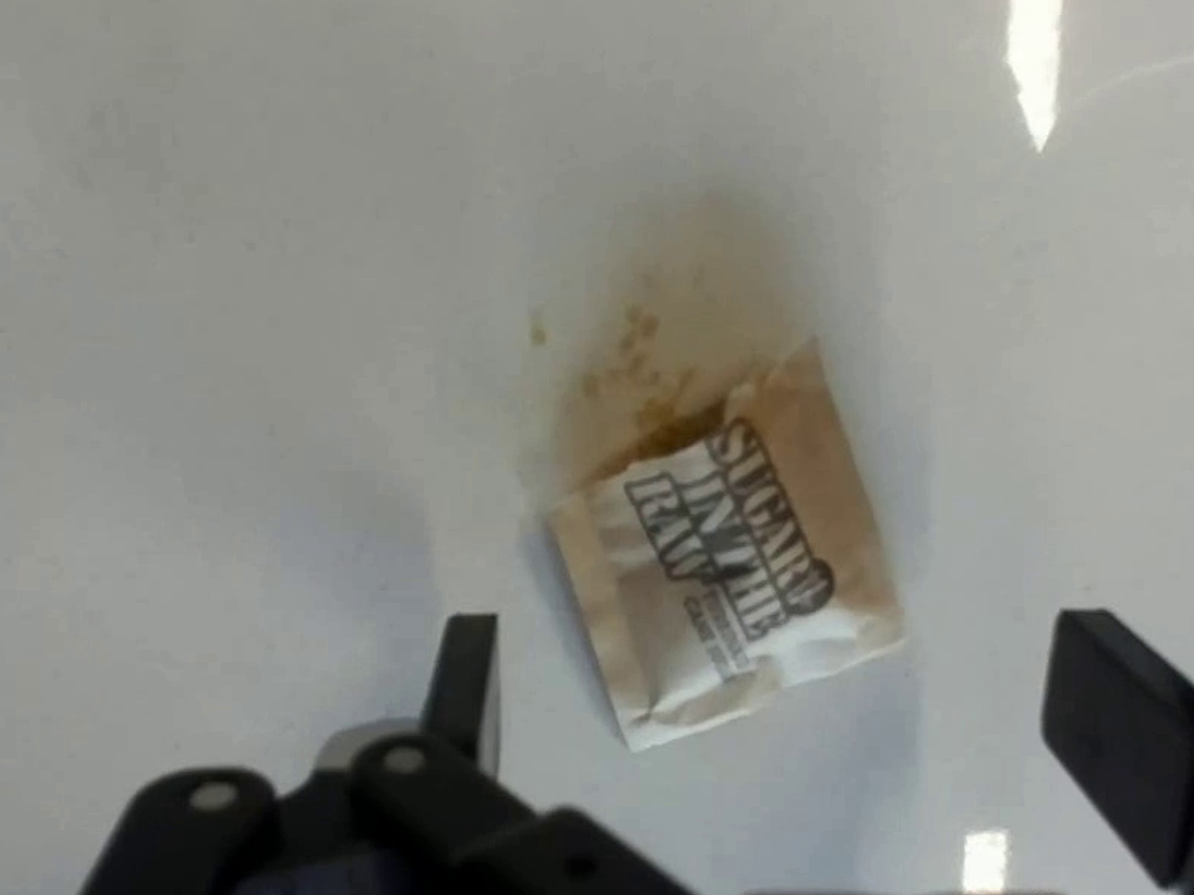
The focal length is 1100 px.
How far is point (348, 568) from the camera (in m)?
0.167
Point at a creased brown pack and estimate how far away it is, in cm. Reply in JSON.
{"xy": [719, 541], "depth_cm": 16.1}
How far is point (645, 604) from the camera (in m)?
0.166
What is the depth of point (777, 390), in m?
0.158
